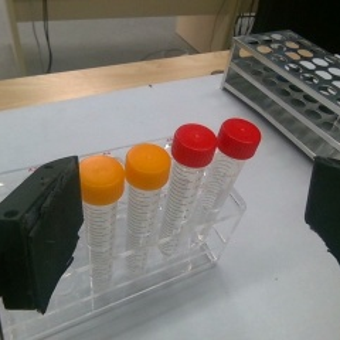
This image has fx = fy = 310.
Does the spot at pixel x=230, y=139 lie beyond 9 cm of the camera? yes
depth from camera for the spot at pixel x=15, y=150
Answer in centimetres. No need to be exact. approximately 30 cm
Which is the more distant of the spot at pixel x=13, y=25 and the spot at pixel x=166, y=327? the spot at pixel x=13, y=25
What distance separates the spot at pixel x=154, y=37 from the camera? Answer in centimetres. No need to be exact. approximately 221 cm
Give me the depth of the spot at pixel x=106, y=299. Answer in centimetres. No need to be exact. approximately 21 cm
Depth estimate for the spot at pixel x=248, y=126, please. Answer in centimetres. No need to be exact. approximately 16 cm
